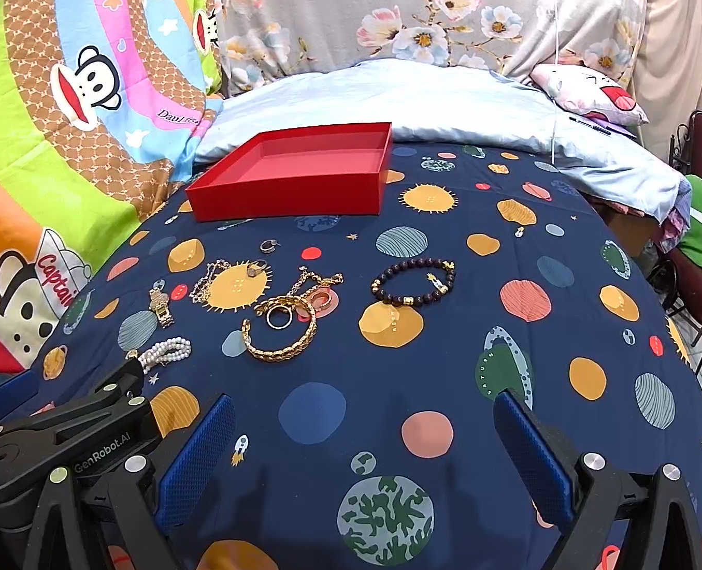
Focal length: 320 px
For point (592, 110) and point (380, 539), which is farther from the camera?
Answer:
Point (592, 110).
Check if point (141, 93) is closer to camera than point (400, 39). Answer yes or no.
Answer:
Yes.
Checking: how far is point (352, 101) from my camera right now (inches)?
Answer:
27.4 in.
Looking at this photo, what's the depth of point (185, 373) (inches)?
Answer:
8.5 in.
